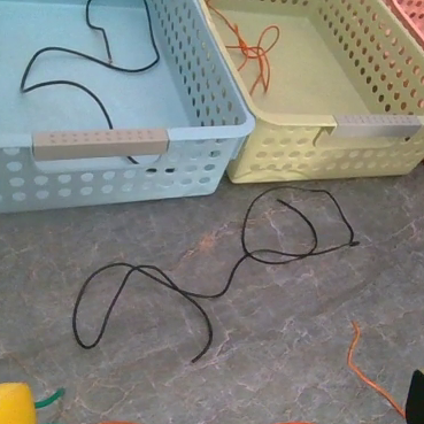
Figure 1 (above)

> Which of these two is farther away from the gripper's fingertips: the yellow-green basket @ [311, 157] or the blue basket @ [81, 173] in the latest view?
The yellow-green basket.
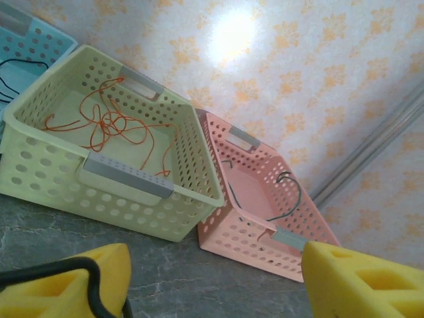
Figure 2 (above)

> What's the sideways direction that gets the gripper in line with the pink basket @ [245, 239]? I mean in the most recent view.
Right.
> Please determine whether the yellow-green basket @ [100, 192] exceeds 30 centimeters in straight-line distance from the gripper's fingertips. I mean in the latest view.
No.
